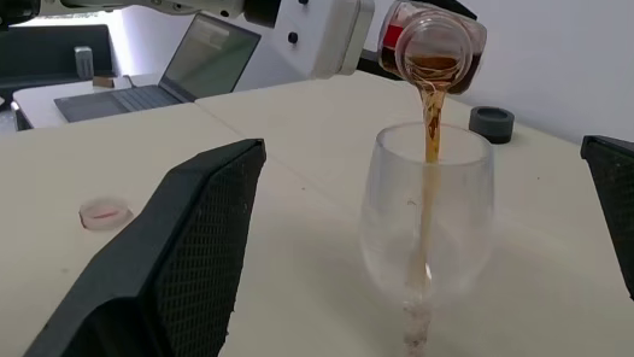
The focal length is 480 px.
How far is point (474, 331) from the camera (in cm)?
32.8
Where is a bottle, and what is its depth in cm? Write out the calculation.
Position in the image: (433, 47)
Endpoints: (416, 85), (443, 10)
Size in the image = sqrt((443 - 416)**2 + (85 - 10)**2) = 80 px
Real size ~ 3.7 cm
Distance from the camera = focal length * real size / size in the image = 480 * 3.7 / 80 = 22.2 cm
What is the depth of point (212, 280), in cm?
7.2
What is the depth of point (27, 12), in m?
0.250
